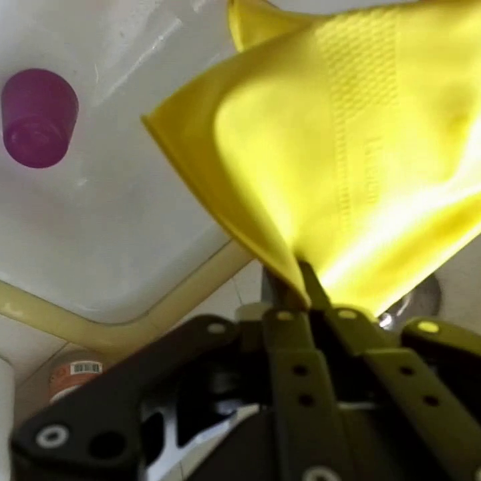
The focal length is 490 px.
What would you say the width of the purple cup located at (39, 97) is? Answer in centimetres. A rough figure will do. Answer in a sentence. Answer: The real-world width of the purple cup located at (39, 97) is close to 7 cm.
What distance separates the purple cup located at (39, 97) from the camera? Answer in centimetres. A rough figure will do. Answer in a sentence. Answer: In this image, the depth of the purple cup located at (39, 97) is roughly 46 cm.
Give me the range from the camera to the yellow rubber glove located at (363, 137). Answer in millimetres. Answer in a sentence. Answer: The distance between the lens and the yellow rubber glove located at (363, 137) is 157 mm.
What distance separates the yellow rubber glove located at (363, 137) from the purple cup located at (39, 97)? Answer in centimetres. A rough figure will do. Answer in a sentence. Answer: Taking depth into account, the yellow rubber glove located at (363, 137) and the purple cup located at (39, 97) are 38 cm apart.
